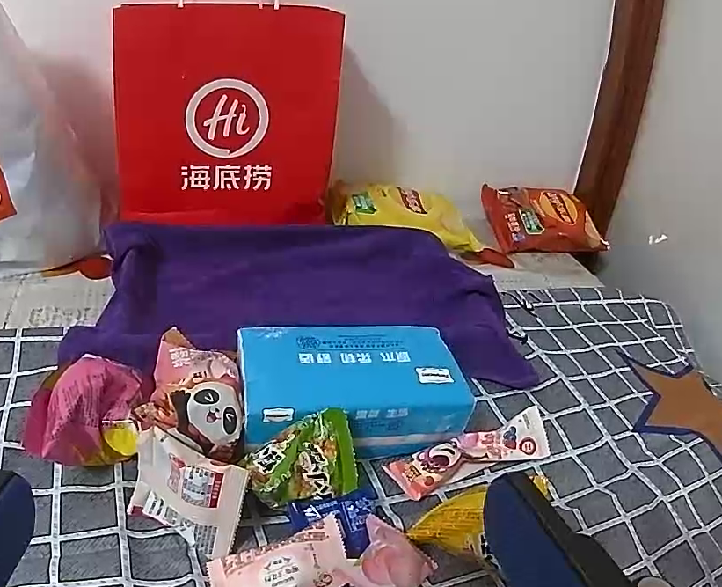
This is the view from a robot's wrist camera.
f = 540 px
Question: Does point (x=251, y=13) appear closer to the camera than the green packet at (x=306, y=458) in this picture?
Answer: No

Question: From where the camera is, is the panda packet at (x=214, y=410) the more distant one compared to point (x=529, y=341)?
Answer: No

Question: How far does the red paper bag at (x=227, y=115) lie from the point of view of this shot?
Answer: Its depth is about 51.7 centimetres.

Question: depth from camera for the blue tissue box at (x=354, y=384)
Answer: It's about 34.9 centimetres away.

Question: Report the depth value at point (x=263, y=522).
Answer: Maybe 30.9 centimetres.

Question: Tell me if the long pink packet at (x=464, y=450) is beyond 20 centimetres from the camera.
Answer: Yes

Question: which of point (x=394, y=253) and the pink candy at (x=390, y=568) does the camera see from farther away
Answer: Point (x=394, y=253), it's more distant.

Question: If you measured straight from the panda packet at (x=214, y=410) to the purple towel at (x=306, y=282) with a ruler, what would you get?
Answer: Roughly 25.9 centimetres in a straight line.

